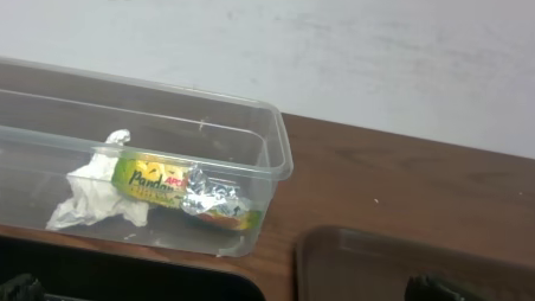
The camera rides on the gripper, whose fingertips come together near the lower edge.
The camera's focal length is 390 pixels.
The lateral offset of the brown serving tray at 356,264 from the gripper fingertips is 12.2cm right.
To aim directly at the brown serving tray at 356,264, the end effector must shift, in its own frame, down.
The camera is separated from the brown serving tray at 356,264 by 35.1cm.
